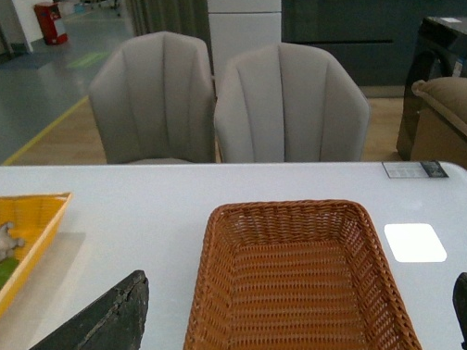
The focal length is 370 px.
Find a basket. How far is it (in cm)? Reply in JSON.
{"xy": [300, 331], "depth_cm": 46.7}
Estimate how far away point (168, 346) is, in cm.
45.9
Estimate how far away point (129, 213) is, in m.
0.70
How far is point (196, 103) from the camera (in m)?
1.29
